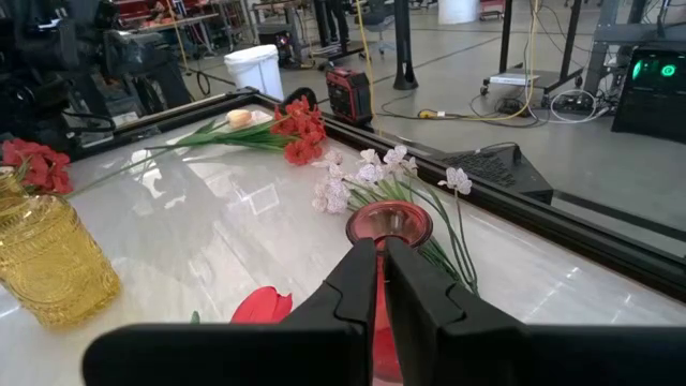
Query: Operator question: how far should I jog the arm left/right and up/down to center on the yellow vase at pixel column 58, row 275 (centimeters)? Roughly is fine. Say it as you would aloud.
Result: left by twenty-three centimetres, then down by nine centimetres
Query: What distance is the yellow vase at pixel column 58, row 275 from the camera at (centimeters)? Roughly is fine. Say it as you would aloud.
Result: twenty-six centimetres
